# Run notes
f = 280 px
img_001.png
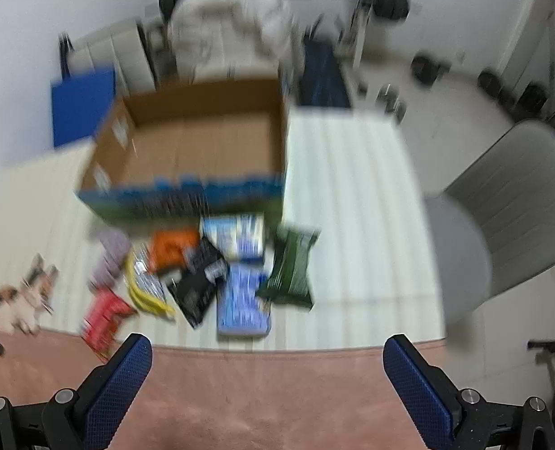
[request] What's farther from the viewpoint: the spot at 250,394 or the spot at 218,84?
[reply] The spot at 218,84
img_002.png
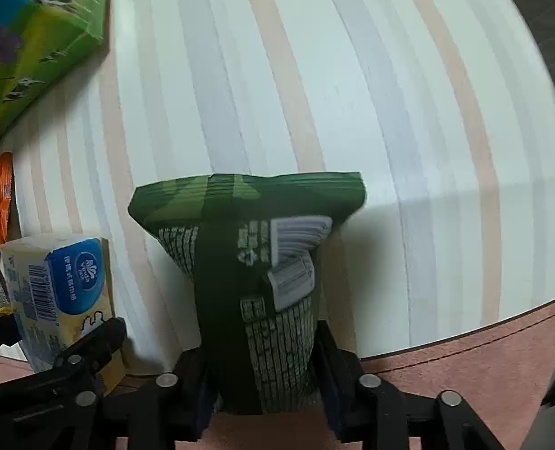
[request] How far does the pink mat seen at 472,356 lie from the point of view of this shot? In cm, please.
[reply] Approx. 12.6 cm
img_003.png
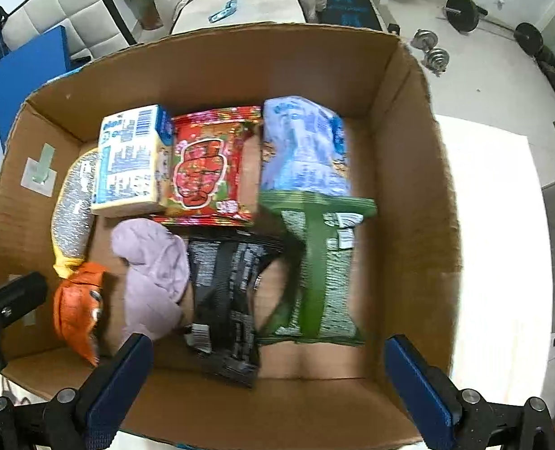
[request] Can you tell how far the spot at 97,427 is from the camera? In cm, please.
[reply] Approx. 5.1 cm
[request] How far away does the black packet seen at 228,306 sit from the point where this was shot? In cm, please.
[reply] Approx. 18.8 cm
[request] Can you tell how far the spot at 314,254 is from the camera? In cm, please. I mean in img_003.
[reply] Approx. 16.0 cm
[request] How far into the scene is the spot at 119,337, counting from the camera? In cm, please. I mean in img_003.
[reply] Approx. 20.9 cm
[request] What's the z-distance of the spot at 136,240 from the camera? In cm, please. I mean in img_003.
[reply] Approx. 18.5 cm
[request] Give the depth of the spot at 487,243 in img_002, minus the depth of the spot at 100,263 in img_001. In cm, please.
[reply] -26.8 cm
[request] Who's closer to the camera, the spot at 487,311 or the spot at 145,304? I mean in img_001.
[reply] The spot at 145,304
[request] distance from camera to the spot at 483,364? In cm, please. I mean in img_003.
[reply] Approx. 20.0 cm
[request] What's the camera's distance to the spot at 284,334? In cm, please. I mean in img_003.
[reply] Approx. 17.6 cm
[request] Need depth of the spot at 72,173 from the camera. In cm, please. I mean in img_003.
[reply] Approx. 21.0 cm
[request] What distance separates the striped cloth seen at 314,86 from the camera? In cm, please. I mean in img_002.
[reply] Approx. 12.0 cm
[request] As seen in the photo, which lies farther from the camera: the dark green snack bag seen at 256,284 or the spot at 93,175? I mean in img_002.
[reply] The spot at 93,175
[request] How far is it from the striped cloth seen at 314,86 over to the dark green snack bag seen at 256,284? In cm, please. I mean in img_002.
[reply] Approx. 9.8 cm
